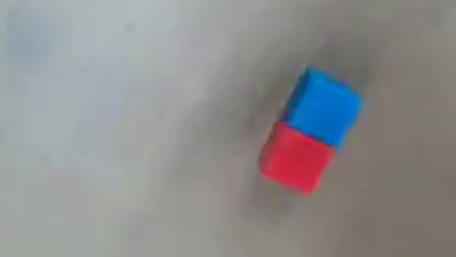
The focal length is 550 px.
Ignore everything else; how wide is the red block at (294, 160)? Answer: Approximately 3.8 centimetres
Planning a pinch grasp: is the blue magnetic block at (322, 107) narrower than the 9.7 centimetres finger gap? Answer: Yes
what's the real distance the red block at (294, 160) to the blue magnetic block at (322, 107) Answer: Approximately 3.6 centimetres
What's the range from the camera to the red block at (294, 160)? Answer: Approximately 33.4 centimetres
